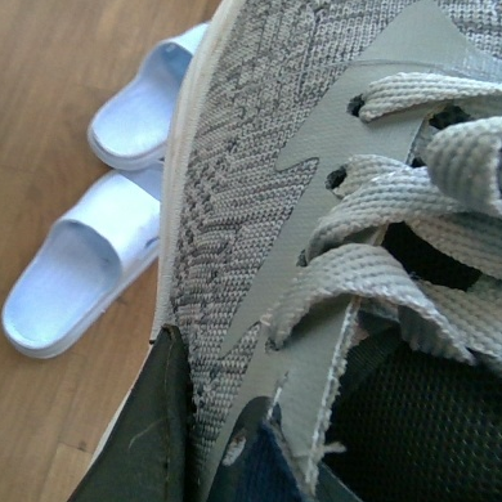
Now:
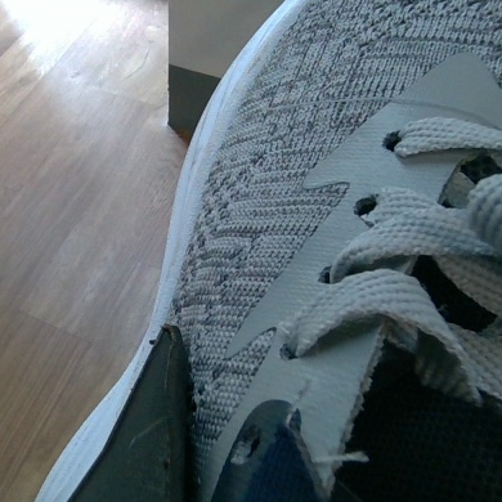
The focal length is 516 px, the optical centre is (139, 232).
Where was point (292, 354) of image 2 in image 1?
on the gripper
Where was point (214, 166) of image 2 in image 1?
moved
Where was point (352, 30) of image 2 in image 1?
moved
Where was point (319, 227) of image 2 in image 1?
moved
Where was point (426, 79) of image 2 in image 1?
moved
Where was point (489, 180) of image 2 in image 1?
moved
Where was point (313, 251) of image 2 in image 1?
moved
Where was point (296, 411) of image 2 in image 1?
on the gripper
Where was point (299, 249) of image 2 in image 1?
moved
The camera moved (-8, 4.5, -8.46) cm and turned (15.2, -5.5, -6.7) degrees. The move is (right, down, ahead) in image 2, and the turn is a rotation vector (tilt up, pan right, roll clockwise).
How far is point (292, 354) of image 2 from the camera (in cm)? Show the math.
In image 1: it moves with the camera, so can't triangulate
Depth ≈ 7.7 cm
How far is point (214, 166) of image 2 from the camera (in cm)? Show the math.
In image 1: it moved, so can't triangulate
Depth ≈ 11.8 cm
